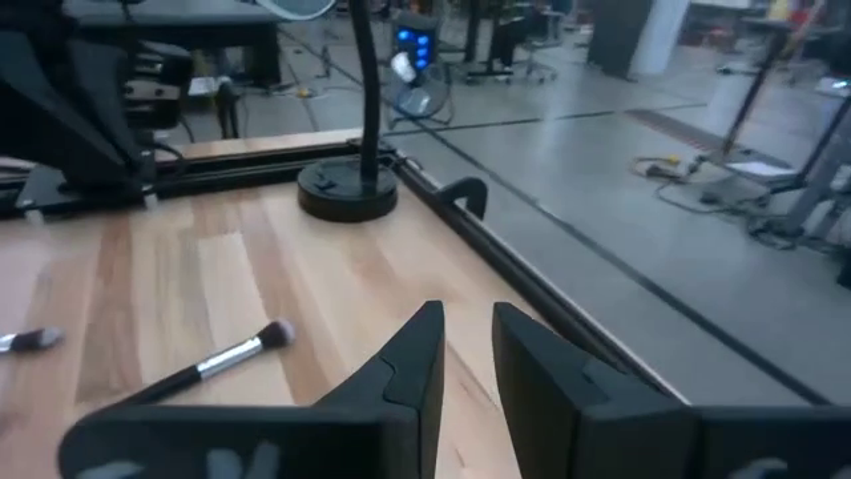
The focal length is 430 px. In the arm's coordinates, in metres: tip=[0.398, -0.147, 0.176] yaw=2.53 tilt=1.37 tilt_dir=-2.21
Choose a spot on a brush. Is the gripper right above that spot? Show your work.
Brush: at (275, 337)
Going straight down, the gripper lands: below the picture
Gap right in the picture ≈ -0.109 m
Gap up in the picture ≈ 0.166 m
Picture right, in the arm's axes = (cos(yaw), sin(yaw)) = (cos(2.53), sin(2.53)) = (-0.819, 0.574)
Picture up, in the arm's axes = (-sin(yaw), cos(yaw)) = (-0.574, -0.819)
Move = gap right × picture right + gap up × picture up = -0.109 × (-0.819, 0.574) + 0.166 × (-0.574, -0.819) = (-0.006, -0.199) m
Target = tip + move = (0.398, -0.147) + (-0.006, -0.199) = (0.392, -0.346) m
Distance to move = √((-0.006)² + (-0.199)²) = 0.199 m
Lined up (within 0.02 m)? 0.199 ≥ 0.02, so no
